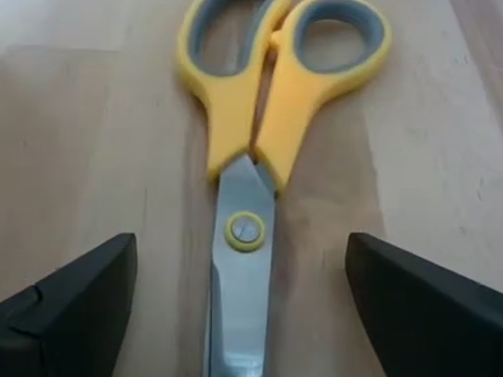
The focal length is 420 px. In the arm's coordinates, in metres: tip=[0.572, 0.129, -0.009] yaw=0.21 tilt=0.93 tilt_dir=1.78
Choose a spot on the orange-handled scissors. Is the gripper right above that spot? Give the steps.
Orange-handled scissors: at (273, 83)
Spot straight below the gripper: (244, 248)
Gap right in the picture: about 0.011 m
Gap up in the picture: about 0.050 m
Picture right, in the arm's axes = (cos(yaw), sin(yaw)) = (cos(0.21), sin(0.21)) = (0.978, 0.208)
Picture up, in the arm's axes = (-sin(yaw), cos(yaw)) = (-0.208, 0.978)
Move = gap right * picture right + gap up * picture up = 0.011 * (0.978, 0.208) + 0.050 * (-0.208, 0.978) = (0.000, 0.051) m
New position = tip + move = (0.572, 0.129) + (0.000, 0.051) = (0.572, 0.180) m
Length of the move = sqrt(0.000^2 + 0.051^2) = 0.051 m
Lined up (within 0.02 m)? 0.051 >= 0.02, so no
